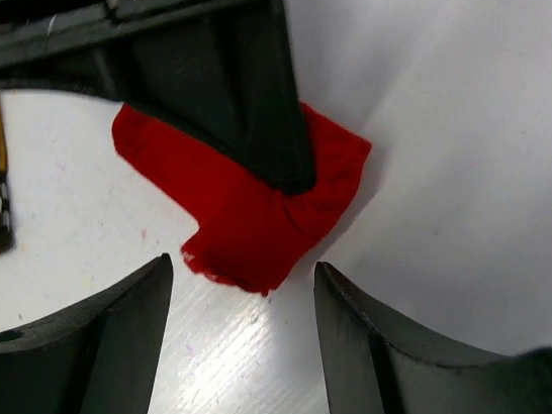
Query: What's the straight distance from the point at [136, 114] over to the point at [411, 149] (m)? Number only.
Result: 0.142
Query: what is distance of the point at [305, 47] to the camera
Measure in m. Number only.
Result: 0.205
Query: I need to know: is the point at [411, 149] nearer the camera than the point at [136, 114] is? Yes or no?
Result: yes
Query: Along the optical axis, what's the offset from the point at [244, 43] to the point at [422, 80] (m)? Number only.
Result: 0.055
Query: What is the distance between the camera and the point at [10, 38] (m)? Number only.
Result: 0.117
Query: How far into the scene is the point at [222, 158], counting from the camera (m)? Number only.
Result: 0.200
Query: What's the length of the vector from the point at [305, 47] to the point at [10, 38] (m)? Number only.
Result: 0.133
